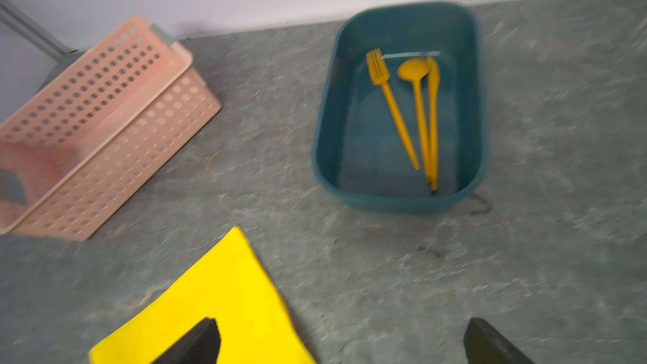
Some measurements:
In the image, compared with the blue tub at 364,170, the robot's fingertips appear lower.
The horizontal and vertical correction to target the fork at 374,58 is 5 centimetres right and 7 centimetres up.
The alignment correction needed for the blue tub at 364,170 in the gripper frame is 3 centimetres right and 4 centimetres down.
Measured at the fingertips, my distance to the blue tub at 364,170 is 23 centimetres.
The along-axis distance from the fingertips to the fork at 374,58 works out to 33 centimetres.
